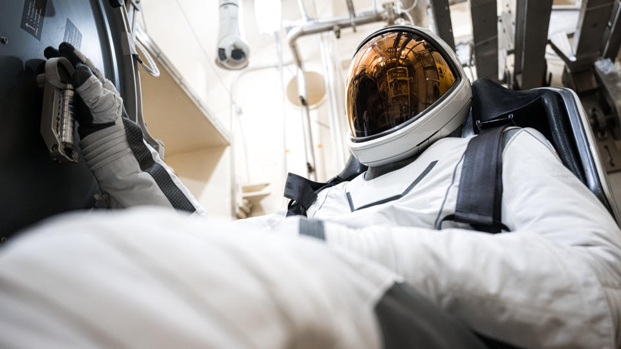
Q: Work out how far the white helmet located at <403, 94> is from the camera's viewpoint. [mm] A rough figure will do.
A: 1118 millimeters.
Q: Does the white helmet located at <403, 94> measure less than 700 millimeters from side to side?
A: Yes.
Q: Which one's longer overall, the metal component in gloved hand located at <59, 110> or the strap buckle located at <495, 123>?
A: The metal component in gloved hand.
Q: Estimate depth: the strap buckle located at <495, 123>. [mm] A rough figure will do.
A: 1040 millimeters.
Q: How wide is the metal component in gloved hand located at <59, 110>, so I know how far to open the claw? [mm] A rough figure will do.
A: 62 millimeters.
